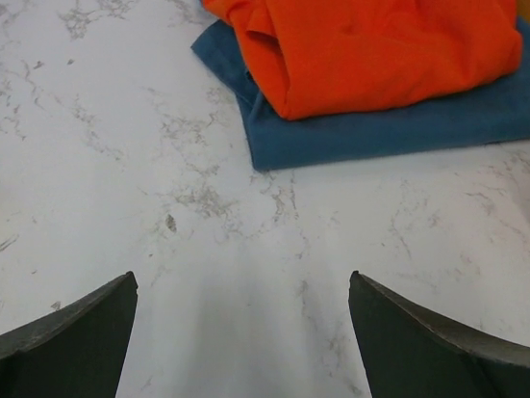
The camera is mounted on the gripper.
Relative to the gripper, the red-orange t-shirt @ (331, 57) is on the right.
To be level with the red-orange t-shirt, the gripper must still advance 6.0 inches.
